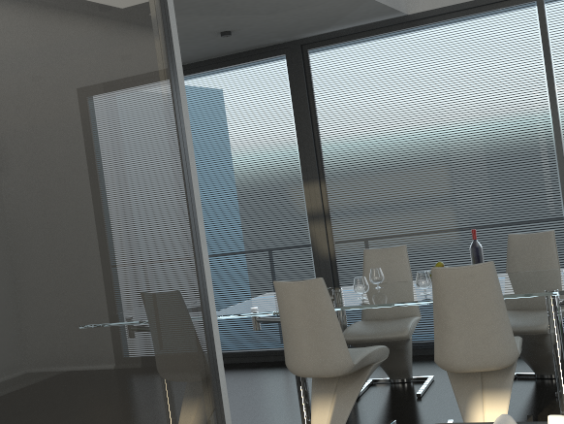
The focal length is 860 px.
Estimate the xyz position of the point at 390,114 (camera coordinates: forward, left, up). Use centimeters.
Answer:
(692, -87, 78)

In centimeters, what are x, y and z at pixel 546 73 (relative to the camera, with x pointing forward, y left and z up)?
(635, -196, 103)

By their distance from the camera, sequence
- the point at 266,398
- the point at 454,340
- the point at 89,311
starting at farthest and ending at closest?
1. the point at 266,398
2. the point at 454,340
3. the point at 89,311

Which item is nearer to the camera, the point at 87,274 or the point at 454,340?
the point at 87,274

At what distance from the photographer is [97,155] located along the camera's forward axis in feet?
10.7

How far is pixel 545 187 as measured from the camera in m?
6.45

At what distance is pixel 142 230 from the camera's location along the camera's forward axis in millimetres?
3481

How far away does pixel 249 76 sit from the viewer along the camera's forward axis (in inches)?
292

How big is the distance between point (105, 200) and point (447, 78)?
4.06 metres

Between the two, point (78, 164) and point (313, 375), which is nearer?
point (78, 164)

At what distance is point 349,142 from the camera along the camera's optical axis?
7.09 metres

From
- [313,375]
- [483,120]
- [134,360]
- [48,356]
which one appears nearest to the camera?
[48,356]

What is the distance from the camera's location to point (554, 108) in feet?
20.8

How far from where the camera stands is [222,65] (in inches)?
296

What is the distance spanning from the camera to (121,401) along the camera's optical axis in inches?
127

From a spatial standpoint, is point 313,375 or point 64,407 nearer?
point 64,407

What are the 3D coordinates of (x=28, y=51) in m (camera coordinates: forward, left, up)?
(2.99, 0.88, 0.56)

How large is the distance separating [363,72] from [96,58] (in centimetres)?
394

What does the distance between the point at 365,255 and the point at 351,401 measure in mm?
1533

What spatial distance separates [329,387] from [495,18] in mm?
3198

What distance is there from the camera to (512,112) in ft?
21.3

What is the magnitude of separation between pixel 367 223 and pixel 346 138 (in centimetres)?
73

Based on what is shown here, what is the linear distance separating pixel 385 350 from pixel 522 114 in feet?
7.96
